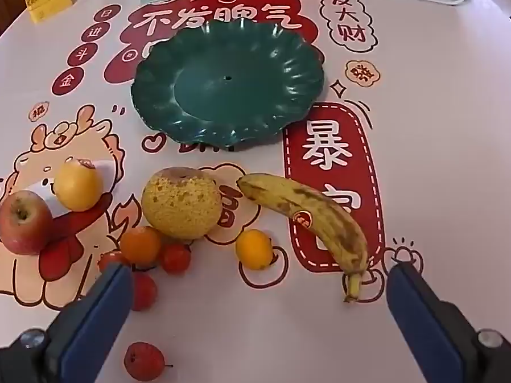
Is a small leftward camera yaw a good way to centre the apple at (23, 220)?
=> Yes
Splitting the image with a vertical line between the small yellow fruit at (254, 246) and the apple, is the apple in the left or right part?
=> Left
